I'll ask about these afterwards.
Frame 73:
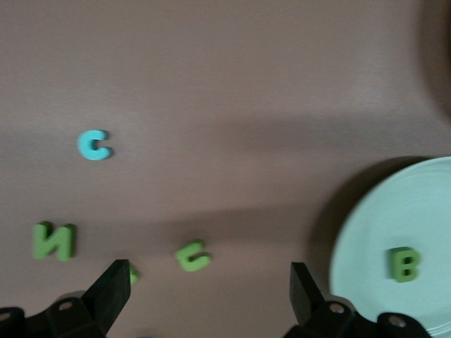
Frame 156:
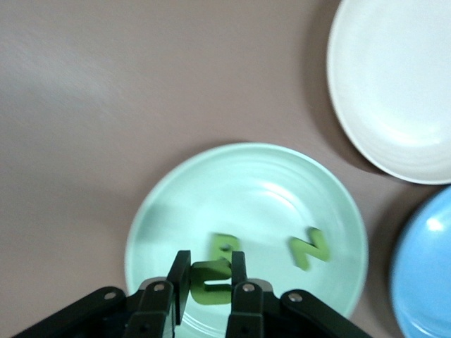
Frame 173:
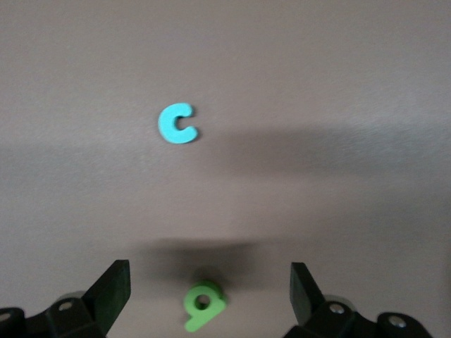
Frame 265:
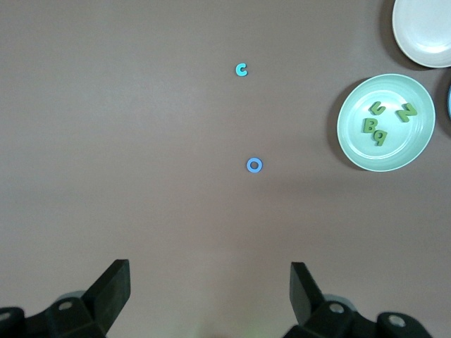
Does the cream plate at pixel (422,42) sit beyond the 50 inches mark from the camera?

Nope.

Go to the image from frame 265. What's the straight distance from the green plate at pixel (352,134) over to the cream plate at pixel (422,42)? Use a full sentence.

Taking depth into account, the green plate at pixel (352,134) and the cream plate at pixel (422,42) are 8.7 inches apart.

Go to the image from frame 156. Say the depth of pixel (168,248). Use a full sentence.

Seen from the camera, pixel (168,248) lies at a depth of 9.1 inches.

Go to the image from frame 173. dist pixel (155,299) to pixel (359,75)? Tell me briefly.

Between pixel (155,299) and pixel (359,75), the distance is 7.9 inches.

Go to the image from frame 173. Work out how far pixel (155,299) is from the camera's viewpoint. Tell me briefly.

Pixel (155,299) has a depth from the camera of 7.4 inches.

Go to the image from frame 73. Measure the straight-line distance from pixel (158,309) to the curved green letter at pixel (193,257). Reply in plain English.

Straight-line distance, pixel (158,309) to the curved green letter at pixel (193,257): 2.5 inches.

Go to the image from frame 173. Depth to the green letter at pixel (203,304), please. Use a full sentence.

The depth of the green letter at pixel (203,304) is 7.4 inches.

